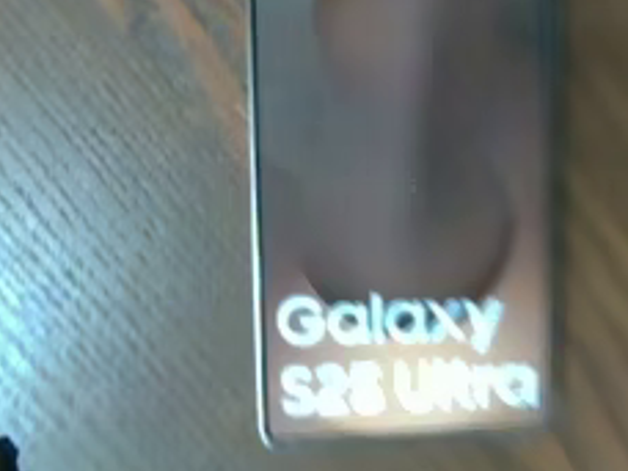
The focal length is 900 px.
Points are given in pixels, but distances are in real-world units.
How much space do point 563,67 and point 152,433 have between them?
0.482 feet

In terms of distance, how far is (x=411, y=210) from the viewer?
0.236 meters

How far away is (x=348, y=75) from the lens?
0.230 m

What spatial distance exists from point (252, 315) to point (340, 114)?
0.058 m

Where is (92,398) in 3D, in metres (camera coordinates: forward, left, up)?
(0.247, 0.057, -0.042)

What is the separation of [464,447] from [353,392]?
38mm

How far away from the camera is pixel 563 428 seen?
9.82 inches

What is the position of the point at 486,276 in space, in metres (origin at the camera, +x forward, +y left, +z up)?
(0.236, -0.046, -0.011)

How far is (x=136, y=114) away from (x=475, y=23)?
90mm

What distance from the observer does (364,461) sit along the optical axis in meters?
0.250

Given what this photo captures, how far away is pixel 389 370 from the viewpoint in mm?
237

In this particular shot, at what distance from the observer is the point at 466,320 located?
23.6 centimetres

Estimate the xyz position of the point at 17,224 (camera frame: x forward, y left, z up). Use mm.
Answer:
(240, 74, 3)

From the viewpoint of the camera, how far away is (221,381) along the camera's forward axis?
24.6 cm

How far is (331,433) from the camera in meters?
0.240

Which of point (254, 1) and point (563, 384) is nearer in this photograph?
point (254, 1)

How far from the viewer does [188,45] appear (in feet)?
0.765

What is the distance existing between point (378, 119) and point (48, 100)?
0.083 m

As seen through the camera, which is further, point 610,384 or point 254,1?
point 610,384

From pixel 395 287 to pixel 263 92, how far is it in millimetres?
61

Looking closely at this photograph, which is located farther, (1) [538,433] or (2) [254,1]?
(1) [538,433]
